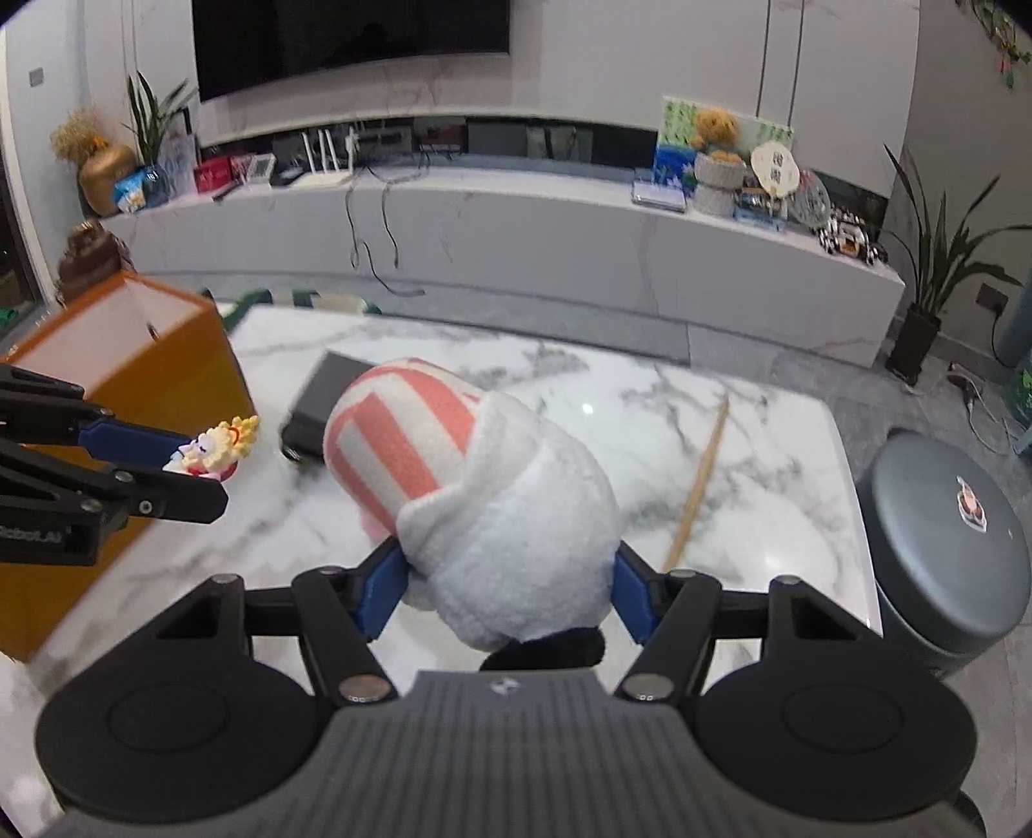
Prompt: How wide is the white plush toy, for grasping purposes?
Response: The true width of the white plush toy is 6.3 cm.

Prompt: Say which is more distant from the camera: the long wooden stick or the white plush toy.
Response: In terms of distance to the camera, between the long wooden stick and the white plush toy the larger belongs to the long wooden stick.

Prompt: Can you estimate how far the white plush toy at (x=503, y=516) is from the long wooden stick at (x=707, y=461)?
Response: A straight line from the long wooden stick at (x=707, y=461) to the white plush toy at (x=503, y=516) would be 27.1 cm long.

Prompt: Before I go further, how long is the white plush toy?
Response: Tip to tip, the white plush toy measures about 9.0 cm.

